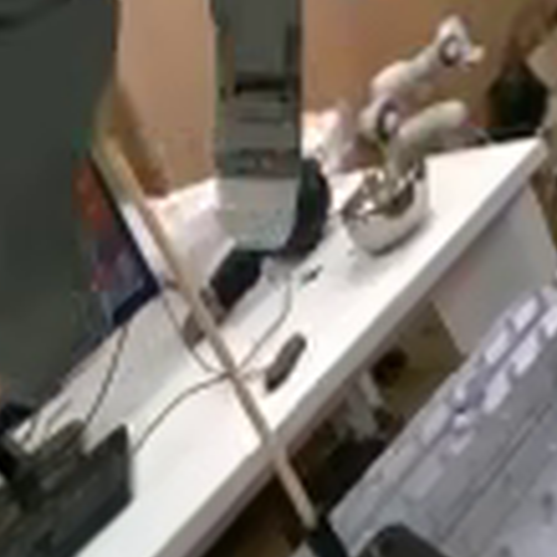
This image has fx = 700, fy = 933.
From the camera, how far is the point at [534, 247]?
about 76.7 cm
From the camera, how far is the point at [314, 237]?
about 100.2 cm
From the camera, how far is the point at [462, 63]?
about 278.1 cm
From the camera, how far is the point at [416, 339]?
about 132.3 cm
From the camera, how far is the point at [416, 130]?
about 269.4 cm
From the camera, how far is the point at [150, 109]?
about 252.7 cm
